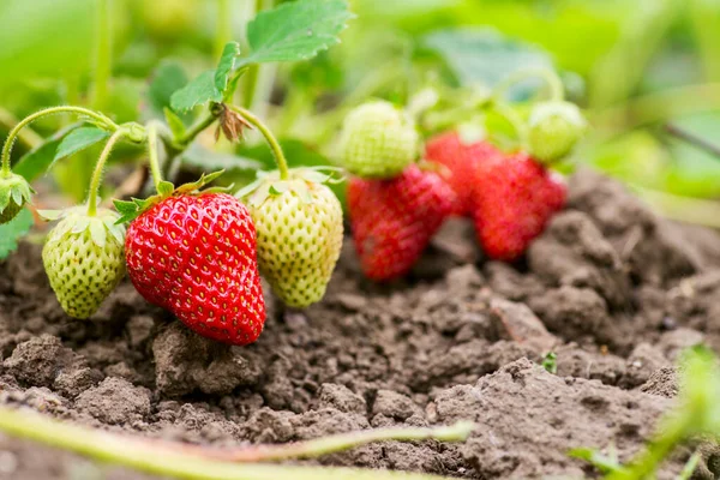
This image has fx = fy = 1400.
Input: Judging from the image, how far is the thin stalk @ (100, 172) from the spot at pixel (322, 323)?
Output: 8.3cm
Input: How much distance lies between the unripe white strawberry @ (297, 234) and the ripe red strawberry @ (199, 264), point to point?
Output: 2.8cm
Input: Report the depth value at the unripe white strawberry @ (297, 234).
Output: 34.1cm
Input: Along the viewing direction, how far away is the ripe red strawberry @ (199, 264)?
Output: 32.4cm
Input: What's the range from the camera to the thin stalk @ (100, 172)?
Output: 32.9cm
